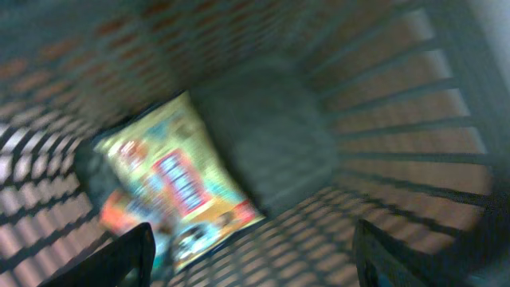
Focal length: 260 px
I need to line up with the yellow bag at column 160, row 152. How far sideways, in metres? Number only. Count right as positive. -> -0.13
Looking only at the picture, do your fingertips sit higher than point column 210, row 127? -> no
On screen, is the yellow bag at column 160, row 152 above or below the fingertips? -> above
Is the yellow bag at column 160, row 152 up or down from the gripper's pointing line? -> down
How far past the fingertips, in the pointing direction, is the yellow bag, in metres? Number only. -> 0.24
